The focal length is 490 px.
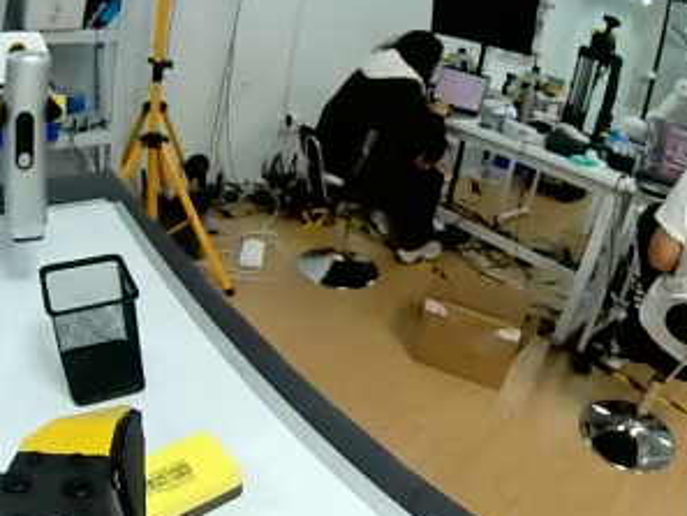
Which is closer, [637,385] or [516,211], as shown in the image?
[637,385]

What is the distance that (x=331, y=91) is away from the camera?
123.73 inches

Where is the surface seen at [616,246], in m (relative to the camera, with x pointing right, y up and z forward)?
(1.067, 0.028, 1.707)

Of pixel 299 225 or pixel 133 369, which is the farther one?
pixel 299 225

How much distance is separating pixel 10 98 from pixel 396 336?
1.639m

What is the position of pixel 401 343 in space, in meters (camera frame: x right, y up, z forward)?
(0.212, -0.325, 1.817)

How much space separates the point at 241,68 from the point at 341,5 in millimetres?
812

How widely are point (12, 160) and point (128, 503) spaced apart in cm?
44.6

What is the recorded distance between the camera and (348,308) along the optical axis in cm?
199.2

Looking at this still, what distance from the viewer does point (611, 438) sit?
138.5 cm

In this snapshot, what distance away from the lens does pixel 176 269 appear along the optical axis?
58.2 centimetres

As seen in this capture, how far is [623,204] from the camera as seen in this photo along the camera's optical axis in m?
1.598

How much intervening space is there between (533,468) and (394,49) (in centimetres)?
167.4

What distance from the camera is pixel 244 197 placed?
280.6cm

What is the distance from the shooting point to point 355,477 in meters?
0.347

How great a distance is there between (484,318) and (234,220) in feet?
5.008

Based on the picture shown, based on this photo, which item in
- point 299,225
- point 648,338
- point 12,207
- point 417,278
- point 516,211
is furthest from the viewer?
point 516,211

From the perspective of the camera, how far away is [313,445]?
1.216 feet

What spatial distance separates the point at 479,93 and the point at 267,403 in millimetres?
2010

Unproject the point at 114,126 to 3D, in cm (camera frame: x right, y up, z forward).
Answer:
(-100.7, 53.3, 189.1)

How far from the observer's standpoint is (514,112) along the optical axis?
6.707 ft

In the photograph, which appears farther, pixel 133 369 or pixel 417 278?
pixel 417 278

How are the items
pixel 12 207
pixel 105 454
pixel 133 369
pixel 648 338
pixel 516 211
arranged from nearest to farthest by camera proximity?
pixel 105 454 < pixel 133 369 < pixel 12 207 < pixel 648 338 < pixel 516 211
